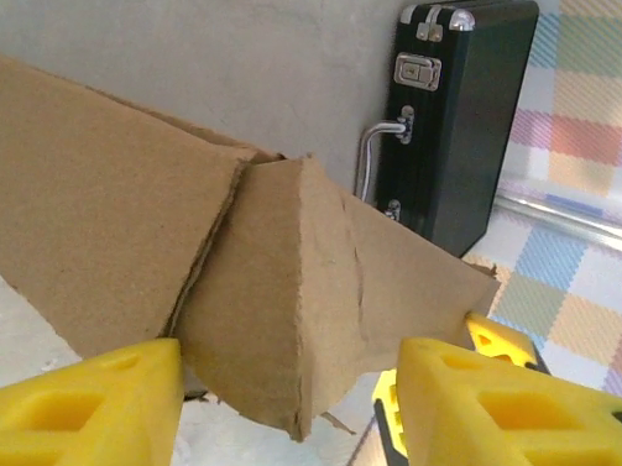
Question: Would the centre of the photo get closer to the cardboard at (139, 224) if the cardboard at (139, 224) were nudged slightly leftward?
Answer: No

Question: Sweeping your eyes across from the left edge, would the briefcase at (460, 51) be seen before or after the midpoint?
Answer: After

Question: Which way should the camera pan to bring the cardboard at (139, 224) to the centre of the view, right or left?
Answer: Left

